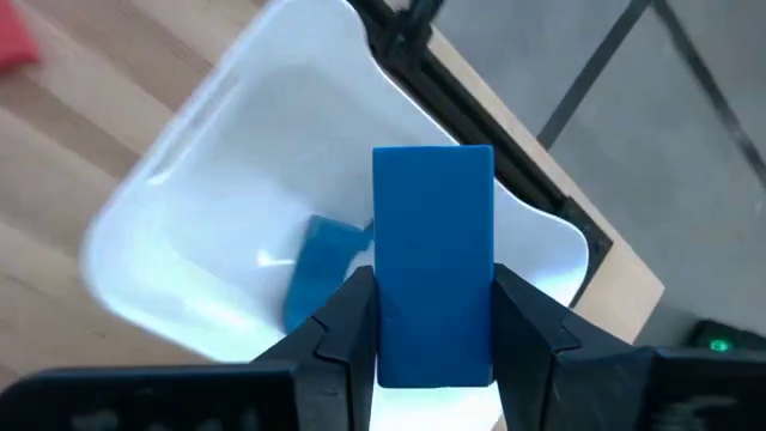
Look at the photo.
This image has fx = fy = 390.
The distance separating the blue block @ (432,180) and the white bin @ (256,162) is roughly 5.9 inches.
The length of the blue block @ (432,180) is about 2.3 inches.
Measured across, the blue block @ (432,180) comes to 1.1 inches.
In the depth comparison of the white bin and the blue block @ (432,180), the closer one is the blue block.
